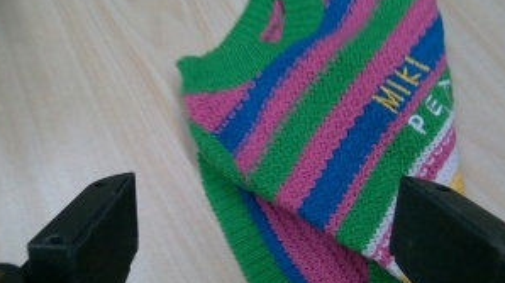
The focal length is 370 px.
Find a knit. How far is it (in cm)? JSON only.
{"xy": [319, 99], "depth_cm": 19.0}
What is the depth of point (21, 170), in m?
0.214
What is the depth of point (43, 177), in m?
0.211
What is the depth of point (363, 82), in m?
0.188
